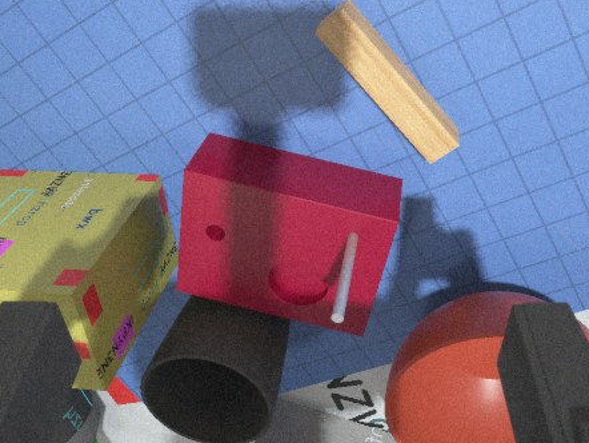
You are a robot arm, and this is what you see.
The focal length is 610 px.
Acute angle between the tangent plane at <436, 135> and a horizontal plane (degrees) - 0 deg
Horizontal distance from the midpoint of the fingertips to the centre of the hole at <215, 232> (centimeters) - 9 cm
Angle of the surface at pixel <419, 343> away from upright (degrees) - 5 deg
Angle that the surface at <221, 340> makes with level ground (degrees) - 87 deg
